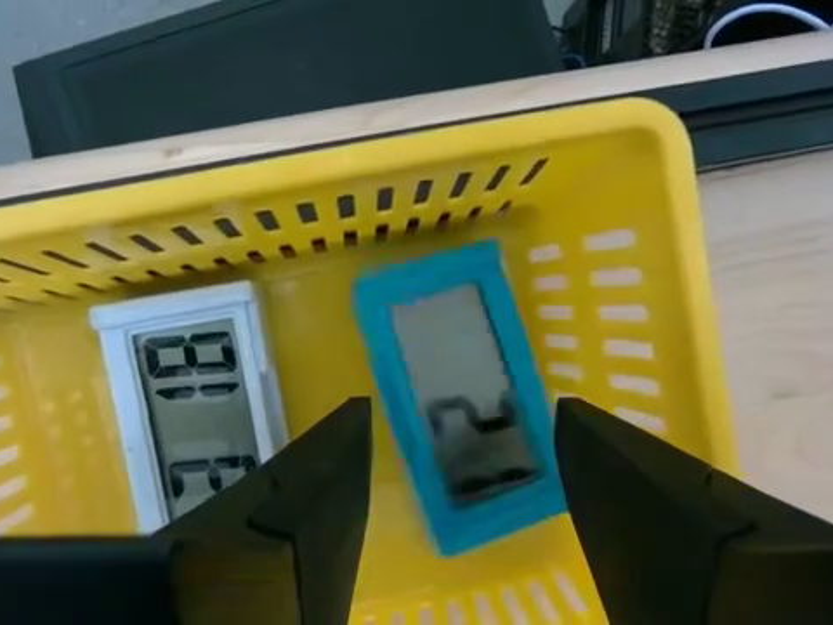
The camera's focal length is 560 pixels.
Input: With a barrier placed midway between the white small clock at pixel (190, 408) and the blue-framed small clock at pixel (457, 408), which side of it in the image, right or left, would the arm reach to grab the blue-framed small clock at pixel (457, 408)?
Output: Right
Input: Asked which side of the white small clock at pixel (190, 408) the blue-framed small clock at pixel (457, 408) is on, which answer would be a lie, right or left?
Output: Left
